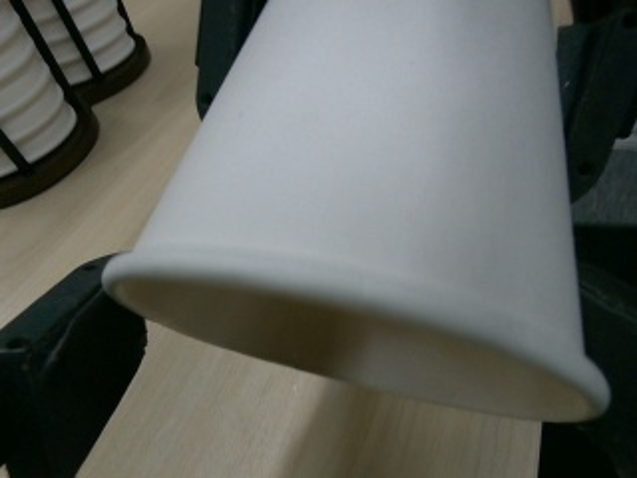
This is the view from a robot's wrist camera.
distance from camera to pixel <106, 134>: 28.3 centimeters
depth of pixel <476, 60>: 6.3 centimeters
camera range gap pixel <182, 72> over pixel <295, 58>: 25.8 centimeters
